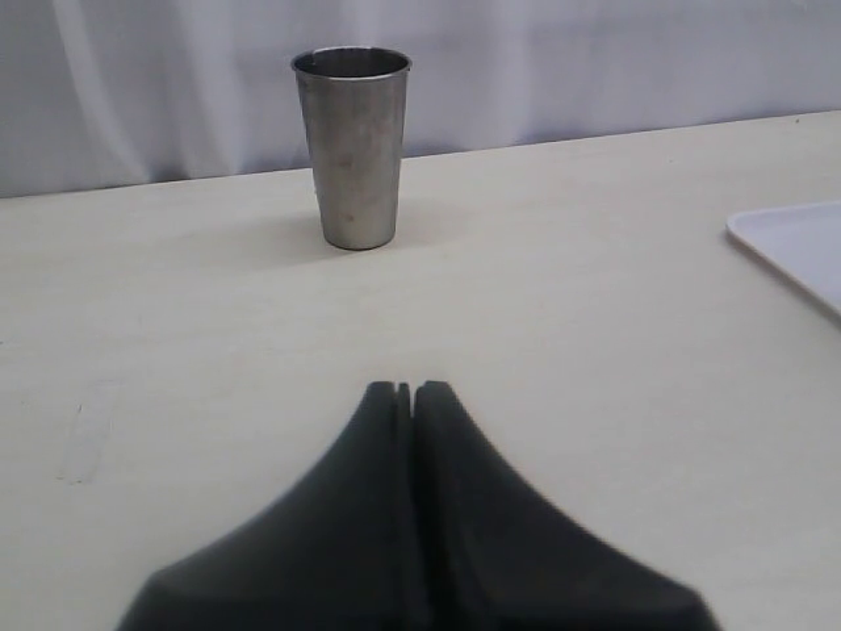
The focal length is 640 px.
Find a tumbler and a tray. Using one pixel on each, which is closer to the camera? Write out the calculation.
Tumbler: pixel (351, 149), depth ≈ 47.0 cm
Tray: pixel (794, 249), depth ≈ 52.3 cm
Compare the depths: 47.0 < 52.3
Answer: tumbler
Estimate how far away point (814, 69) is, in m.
0.785
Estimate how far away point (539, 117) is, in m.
0.728
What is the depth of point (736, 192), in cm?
61.3
